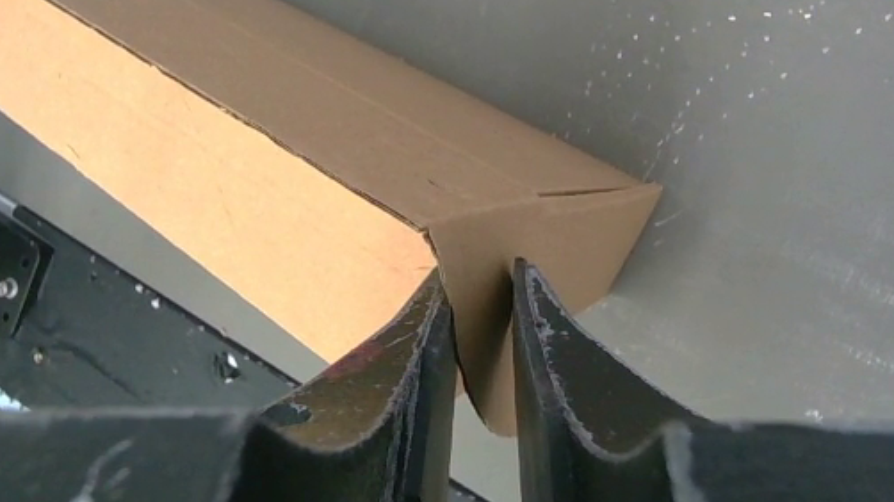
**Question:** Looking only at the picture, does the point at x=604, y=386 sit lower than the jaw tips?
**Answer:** Yes.

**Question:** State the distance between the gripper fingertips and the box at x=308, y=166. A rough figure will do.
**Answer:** The gap is 2 inches.

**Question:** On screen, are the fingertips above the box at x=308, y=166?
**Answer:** No.

